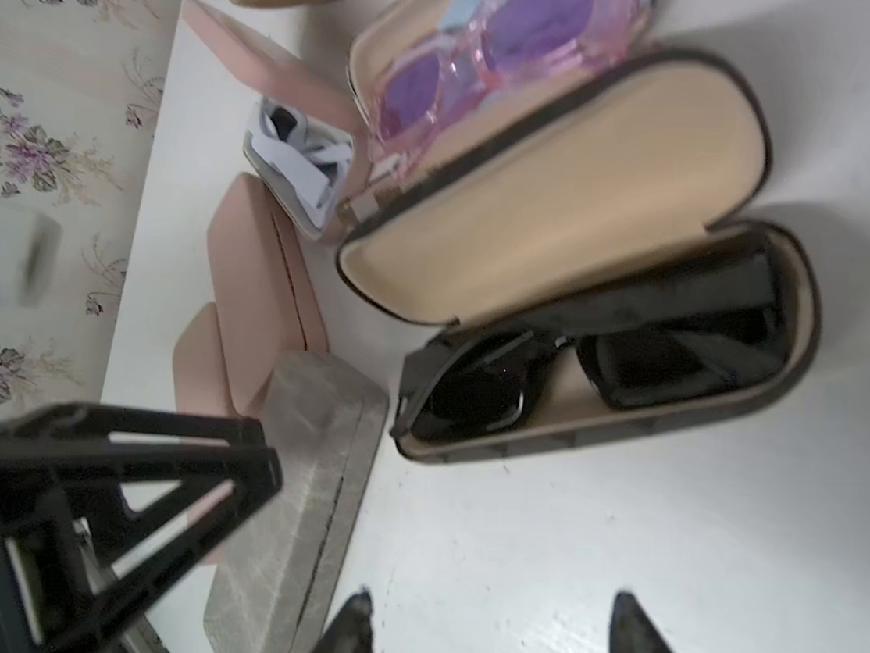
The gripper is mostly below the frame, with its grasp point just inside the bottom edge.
30 centimetres forward along the gripper axis — would that still leave it short of the pink case at column 268, row 317? (Y/N) -> N
Horizontal alignment with the pink case at column 268, row 317 requires moving which way, left or right? -> left
